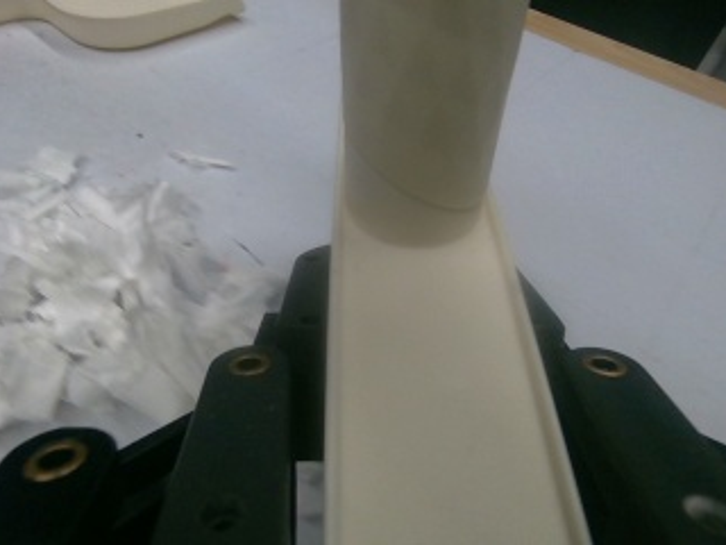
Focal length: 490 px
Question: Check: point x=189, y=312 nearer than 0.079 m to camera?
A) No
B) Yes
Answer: A

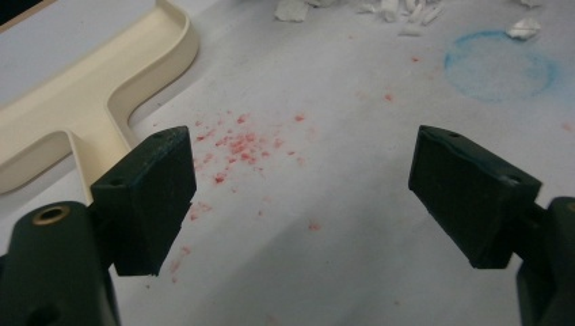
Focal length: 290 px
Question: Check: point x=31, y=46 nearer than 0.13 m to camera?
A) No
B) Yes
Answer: A

